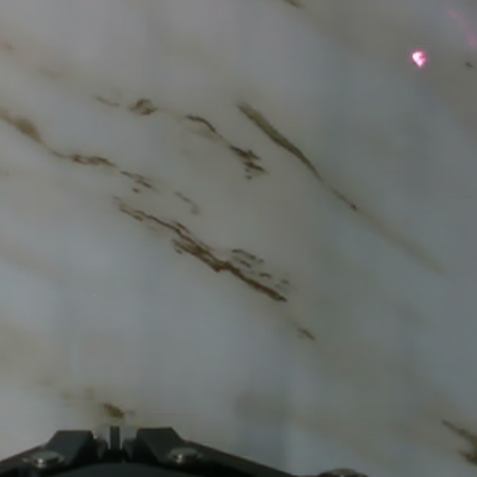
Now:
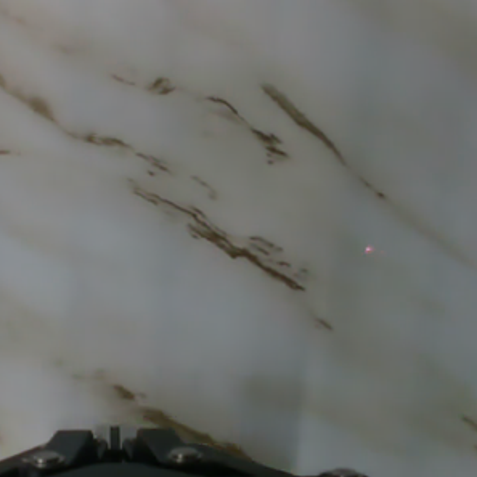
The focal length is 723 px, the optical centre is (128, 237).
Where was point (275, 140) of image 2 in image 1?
[252, 156]
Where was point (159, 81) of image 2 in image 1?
[141, 102]
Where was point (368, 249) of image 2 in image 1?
[346, 259]
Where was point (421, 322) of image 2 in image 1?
[399, 328]
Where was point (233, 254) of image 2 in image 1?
[217, 267]
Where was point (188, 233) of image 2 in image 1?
[173, 248]
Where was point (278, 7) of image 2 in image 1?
[251, 32]
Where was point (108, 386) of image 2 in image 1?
[97, 405]
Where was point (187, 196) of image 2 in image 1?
[170, 212]
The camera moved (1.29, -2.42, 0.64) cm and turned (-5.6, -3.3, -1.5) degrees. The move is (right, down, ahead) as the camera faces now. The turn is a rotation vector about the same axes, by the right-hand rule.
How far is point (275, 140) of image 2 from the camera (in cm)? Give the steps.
Match in image 1: (252, 156)
Lens distortion: small
Without the rotation = (252, 156) rotated by (5.6, 3.3, 1.5) degrees = (301, 86)
Shift in y = 86 − 140 = -54 px
Pixels from centre = 86 − 237 = -151 px
Depth = (focal length × move down − pixels from centre × move ahead) ÷ shift = (723 × (-2.42) − (-151) × 0.64) ÷ (-54) = (-1749.66 − (-96.64)) ÷ (-54) = -1653.02 ÷ (-54) = 30.6 cm
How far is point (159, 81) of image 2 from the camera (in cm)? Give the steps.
Match in image 1: (141, 102)
Lens distortion: small
Without the rotation = (141, 102) rotated by (5.6, 3.3, 1.5) degrees = (188, 28)
Shift in y = 28 − 81 = -53 px
Pixels from centre = 28 − 237 = -209 px
Depth = (focal length × move down − pixels from centre × move ahead) ÷ shift = (723 × (-2.42) − (-209) × 0.64) ÷ (-53) = (-1749.66 − (-133.76)) ÷ (-53) = -1615.9 ÷ (-53) = 30.5 cm
